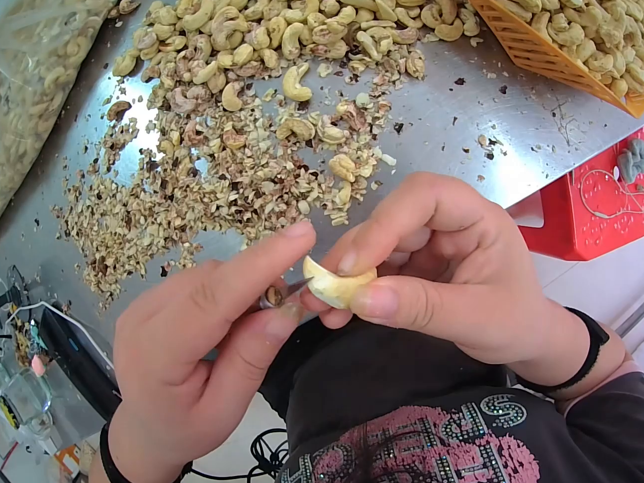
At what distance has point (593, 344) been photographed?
148 mm

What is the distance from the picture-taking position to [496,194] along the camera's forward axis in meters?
0.191

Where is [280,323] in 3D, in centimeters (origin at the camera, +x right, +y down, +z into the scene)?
(-1.5, 2.9, 10.6)

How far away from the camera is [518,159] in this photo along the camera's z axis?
184 millimetres

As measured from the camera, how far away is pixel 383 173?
199 mm

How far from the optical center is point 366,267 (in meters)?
0.101

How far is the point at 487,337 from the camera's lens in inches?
3.88

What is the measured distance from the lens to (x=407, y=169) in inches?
7.73

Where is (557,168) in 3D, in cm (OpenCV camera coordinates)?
(17.8, -6.2, 18.0)

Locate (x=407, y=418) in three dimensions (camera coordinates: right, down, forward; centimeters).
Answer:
(6.2, 13.6, 19.9)

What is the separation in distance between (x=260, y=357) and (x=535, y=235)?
571 millimetres

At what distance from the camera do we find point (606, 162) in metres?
0.337

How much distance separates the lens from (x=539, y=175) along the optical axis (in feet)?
0.601

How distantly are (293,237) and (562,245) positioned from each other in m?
0.527

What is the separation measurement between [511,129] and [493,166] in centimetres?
3.4

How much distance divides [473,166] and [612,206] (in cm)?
43.1
